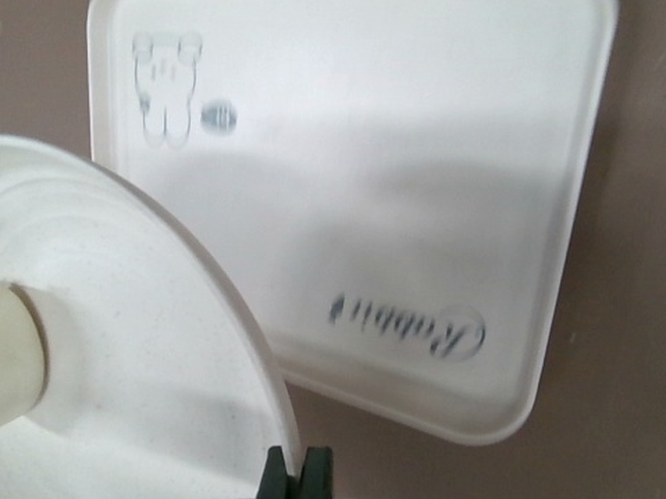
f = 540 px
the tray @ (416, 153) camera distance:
26.0 cm
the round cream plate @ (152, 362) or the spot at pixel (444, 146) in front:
the round cream plate @ (152, 362)
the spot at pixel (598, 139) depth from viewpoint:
22.1 cm
